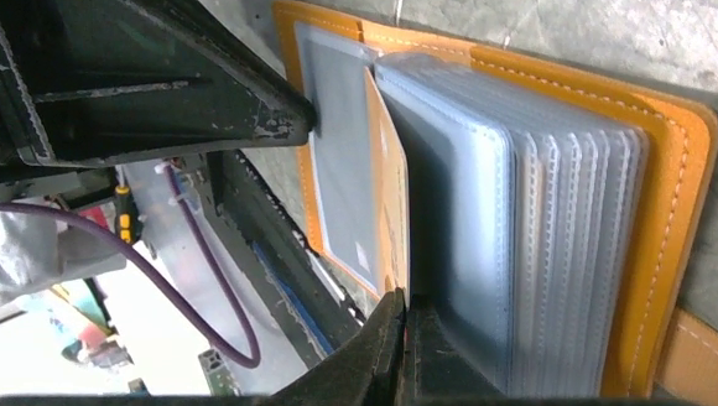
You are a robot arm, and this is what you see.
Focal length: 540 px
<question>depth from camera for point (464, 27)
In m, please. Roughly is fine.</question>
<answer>I'd estimate 0.12m.</answer>
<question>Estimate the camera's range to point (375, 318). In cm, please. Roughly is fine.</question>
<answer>Roughly 12cm.</answer>
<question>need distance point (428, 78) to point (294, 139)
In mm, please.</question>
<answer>Looks like 85mm.</answer>
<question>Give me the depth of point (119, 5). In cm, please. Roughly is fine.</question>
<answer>Roughly 17cm from the viewpoint.</answer>
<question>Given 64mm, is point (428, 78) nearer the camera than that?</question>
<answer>no</answer>
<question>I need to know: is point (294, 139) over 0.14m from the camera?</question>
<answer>yes</answer>
